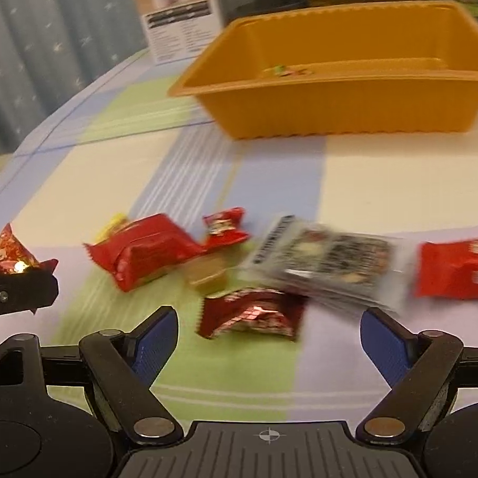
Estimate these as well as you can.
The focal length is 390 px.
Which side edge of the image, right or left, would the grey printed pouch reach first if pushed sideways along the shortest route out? right
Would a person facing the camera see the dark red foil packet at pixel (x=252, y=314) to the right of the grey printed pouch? yes
